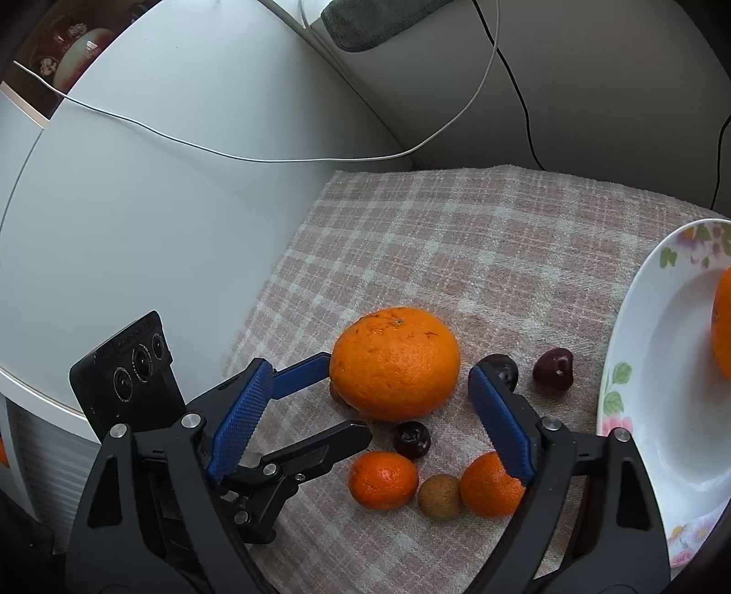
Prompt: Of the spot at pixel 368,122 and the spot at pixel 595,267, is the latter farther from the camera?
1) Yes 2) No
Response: 2

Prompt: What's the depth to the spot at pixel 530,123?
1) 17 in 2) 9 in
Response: 2

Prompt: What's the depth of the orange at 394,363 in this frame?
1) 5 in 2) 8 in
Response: 1

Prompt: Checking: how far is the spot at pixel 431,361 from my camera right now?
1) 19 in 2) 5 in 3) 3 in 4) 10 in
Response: 2

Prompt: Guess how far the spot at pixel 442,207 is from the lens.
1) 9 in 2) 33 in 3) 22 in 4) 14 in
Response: 1

